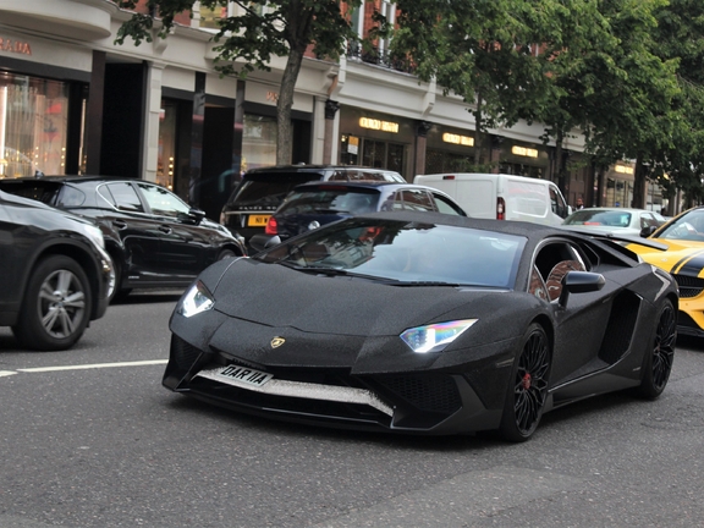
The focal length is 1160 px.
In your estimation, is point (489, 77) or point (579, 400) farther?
point (489, 77)

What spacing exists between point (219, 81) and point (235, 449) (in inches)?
952

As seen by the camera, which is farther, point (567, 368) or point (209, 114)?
point (209, 114)

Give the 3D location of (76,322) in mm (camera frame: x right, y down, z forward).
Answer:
(-2180, 459, 9155)

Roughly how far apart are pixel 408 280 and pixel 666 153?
124 feet

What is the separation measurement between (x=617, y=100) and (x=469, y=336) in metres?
31.0

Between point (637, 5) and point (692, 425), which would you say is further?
point (637, 5)

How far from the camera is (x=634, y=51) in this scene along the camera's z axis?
3538cm

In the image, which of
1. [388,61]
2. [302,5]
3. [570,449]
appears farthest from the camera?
[388,61]

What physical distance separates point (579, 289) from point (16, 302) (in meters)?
4.22

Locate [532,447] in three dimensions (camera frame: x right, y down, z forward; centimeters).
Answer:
(98, 100, 632)

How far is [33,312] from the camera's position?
872cm

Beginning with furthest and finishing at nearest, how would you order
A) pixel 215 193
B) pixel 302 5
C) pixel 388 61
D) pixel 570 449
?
pixel 388 61 > pixel 215 193 > pixel 302 5 > pixel 570 449

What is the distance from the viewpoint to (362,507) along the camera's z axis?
476cm

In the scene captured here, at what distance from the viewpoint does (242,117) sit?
29926 mm

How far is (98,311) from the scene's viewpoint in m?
9.41

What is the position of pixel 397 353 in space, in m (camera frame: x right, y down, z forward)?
(0.23, 0.45, 5.78)

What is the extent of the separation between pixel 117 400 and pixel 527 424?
236cm

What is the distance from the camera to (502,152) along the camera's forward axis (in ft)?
145

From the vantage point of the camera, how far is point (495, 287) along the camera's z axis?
6.52 meters

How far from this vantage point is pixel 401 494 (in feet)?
16.5

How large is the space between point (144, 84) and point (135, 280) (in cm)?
1373

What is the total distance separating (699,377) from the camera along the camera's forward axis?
10.1 m
